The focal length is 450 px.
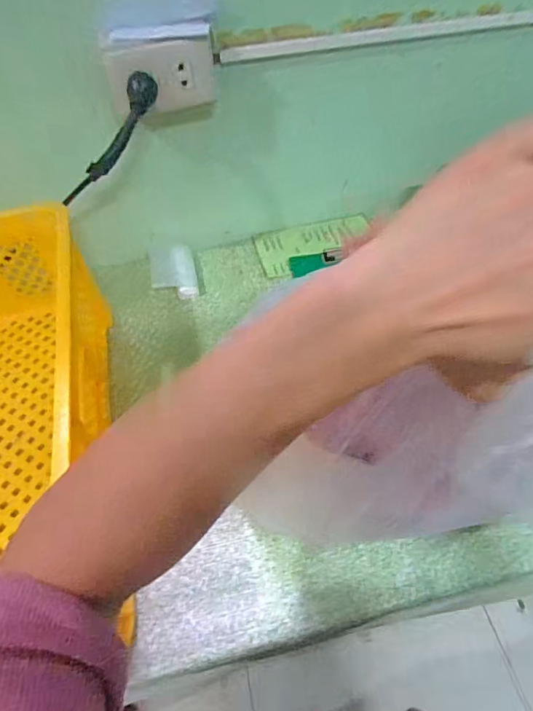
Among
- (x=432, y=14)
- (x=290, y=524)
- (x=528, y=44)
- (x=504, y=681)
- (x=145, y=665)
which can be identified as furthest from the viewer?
(x=504, y=681)

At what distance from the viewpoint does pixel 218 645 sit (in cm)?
39.7

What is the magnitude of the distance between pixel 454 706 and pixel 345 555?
2.839 ft

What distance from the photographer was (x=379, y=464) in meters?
0.479

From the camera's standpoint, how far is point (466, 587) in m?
0.418

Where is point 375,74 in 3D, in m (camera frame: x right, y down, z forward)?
(0.153, -0.395, 0.630)

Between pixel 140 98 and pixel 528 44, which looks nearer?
pixel 140 98

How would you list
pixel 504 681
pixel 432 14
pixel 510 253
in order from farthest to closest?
pixel 504 681 > pixel 432 14 > pixel 510 253

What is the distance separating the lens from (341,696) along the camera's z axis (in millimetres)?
1007

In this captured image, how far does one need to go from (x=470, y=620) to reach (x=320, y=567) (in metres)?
0.880

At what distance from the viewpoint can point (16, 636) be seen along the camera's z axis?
0.160m

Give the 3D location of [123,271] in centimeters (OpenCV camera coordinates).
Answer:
(-22.7, -13.4, 71.1)

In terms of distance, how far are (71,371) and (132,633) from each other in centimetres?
24.1

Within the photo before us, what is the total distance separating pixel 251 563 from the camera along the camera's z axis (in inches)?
17.28

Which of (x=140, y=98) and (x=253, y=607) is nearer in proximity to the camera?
(x=253, y=607)

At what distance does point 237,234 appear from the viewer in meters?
0.758

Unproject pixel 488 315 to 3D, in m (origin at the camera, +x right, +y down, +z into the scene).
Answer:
(0.077, -0.014, 0.155)

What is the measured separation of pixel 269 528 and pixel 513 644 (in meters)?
0.946

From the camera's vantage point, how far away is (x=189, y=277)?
26.85 inches

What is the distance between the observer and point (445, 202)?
165 mm

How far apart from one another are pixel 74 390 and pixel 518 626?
1164 mm

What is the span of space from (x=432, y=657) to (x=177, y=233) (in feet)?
3.580
